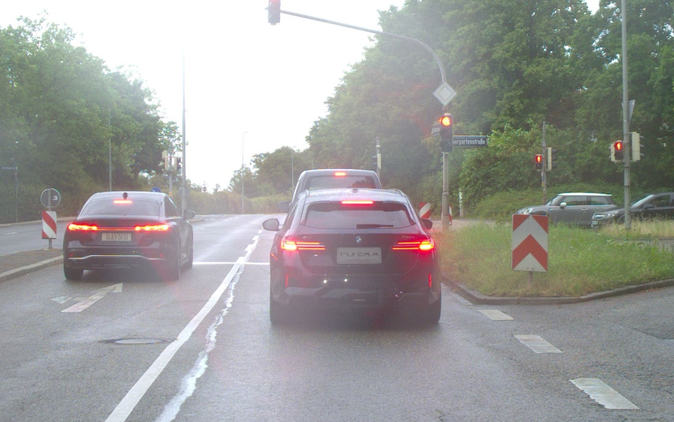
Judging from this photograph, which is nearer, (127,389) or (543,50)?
(127,389)

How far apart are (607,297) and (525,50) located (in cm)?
5129

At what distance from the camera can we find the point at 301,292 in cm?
1430

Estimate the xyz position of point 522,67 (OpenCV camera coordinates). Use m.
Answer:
(9.21, -7.08, 68.72)

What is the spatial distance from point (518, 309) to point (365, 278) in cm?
386

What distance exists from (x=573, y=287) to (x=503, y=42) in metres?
57.9

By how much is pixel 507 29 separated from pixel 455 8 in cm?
687

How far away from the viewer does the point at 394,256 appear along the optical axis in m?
14.4

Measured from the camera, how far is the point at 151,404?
9754 millimetres

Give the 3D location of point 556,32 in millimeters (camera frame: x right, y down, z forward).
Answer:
(11011, -8885, 69152)

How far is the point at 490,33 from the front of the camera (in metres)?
70.2

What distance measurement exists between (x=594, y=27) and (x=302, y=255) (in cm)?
5041

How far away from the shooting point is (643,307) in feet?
58.5

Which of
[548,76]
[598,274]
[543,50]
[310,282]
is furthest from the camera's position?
[543,50]

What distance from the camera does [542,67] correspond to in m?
67.6

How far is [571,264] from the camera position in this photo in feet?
61.9

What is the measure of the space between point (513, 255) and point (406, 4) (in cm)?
5978

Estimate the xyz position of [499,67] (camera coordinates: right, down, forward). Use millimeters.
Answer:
(8183, -7166, 69610)

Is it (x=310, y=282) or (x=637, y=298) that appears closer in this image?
(x=310, y=282)

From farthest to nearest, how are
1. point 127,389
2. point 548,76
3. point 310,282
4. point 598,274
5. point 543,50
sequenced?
1. point 543,50
2. point 548,76
3. point 598,274
4. point 310,282
5. point 127,389

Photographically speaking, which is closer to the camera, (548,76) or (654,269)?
(654,269)

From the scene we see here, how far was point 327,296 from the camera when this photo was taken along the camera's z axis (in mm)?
14441

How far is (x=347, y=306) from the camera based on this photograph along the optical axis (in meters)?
14.5
